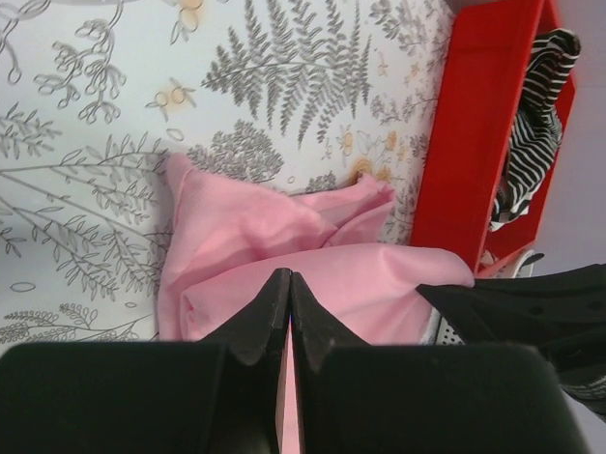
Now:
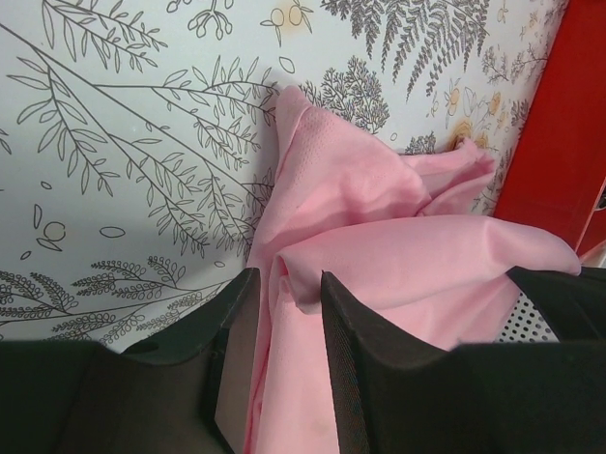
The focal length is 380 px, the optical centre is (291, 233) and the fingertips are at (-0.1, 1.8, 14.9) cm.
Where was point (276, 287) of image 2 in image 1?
[185, 320]
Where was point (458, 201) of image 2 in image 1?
[365, 228]
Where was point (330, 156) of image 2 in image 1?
[219, 205]
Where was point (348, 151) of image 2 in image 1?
[237, 200]
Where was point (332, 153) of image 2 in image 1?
[221, 203]
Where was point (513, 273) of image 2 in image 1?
[421, 289]
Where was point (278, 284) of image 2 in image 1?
[186, 317]
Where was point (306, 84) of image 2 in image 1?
[196, 147]
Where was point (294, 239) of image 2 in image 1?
[199, 278]
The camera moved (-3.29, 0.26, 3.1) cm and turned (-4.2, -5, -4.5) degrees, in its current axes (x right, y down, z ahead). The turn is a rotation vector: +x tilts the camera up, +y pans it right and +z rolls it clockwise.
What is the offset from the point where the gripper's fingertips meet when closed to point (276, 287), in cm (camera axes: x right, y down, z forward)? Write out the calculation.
In image 1: (185, 320)
Lens distortion: small
Corrected for the turn = (185, 320) rotated by (4.2, 5, 4.5) degrees = (216, 283)
Shift in x = 216 − 276 = -60 px
Pixels from centre = 216 − 291 = -75 px
Depth = (focal length × move right − pixels from centre × move ahead) ÷ shift = (380 × (-3.29) − (-75) × 3.1) ÷ (-60) = (-1250.2 − (-232.5)) ÷ (-60) = -1017.7 ÷ (-60) = 17.0 cm
Right of the camera = (x − centre x) × depth ÷ focal length = (276 − 291) × 17.0 ÷ 380 = -0.7 cm
Down from the camera = (y − centre y) × depth ÷ focal length = (287 − 233) × 17.0 ÷ 380 = 2.4 cm
Offset = (right, down, depth) − fingertips = (-0.7, 2.4, 17.0) − (-0.1, 1.8, 14.9) = (-0.6, 0.6, 2.1) cm
Would the fingertips close on that exact spot? no
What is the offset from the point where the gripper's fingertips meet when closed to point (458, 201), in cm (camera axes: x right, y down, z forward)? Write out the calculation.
In image 1: (365, 228)
Lens distortion: small
Corrected for the turn = (365, 228) rotated by (4.2, 5, 4.5) degrees = (402, 207)
Shift in x = 402 − 458 = -56 px
Pixels from centre = 402 − 291 = 111 px
Depth = (focal length × move right − pixels from centre × move ahead) ÷ shift = (380 × (-3.29) − 111 × 3.1) ÷ (-56) = (-1250.2 − 344.1) ÷ (-56) = -1594.3 ÷ (-56) = 28.5 cm
Right of the camera = (x − centre x) × depth ÷ focal length = (458 − 291) × 28.5 ÷ 380 = 12.5 cm
Down from the camera = (y − centre y) × depth ÷ focal length = (201 − 233) × 28.5 ÷ 380 = -2.4 cm
Offset = (right, down, depth) − fingertips = (12.5, -2.4, 28.5) − (-0.1, 1.8, 14.9) = (12.6, -4.2, 13.6) cm
Would the fingertips close on that exact spot? no
